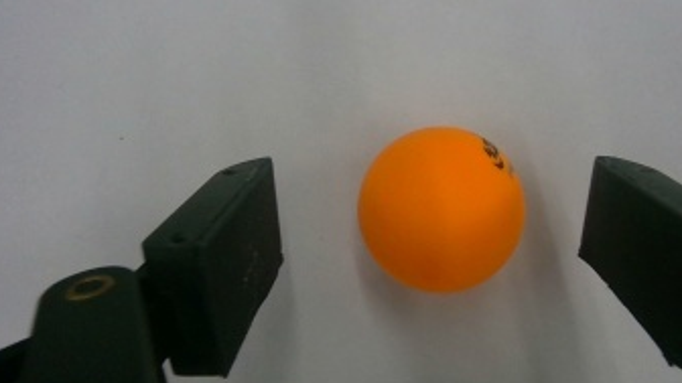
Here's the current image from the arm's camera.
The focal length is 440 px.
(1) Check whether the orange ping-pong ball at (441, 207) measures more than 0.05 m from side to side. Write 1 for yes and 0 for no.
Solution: 0
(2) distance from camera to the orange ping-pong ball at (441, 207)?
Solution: 0.092 m.
